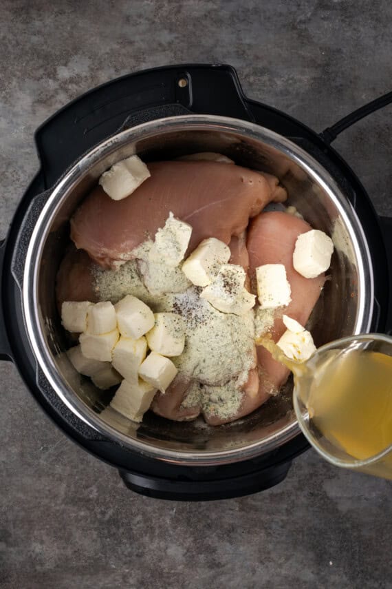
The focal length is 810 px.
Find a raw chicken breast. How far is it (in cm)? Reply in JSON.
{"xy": [176, 194], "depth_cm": 57.9}
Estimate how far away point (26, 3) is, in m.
0.675
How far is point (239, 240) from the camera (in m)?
0.600
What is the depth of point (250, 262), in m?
0.604
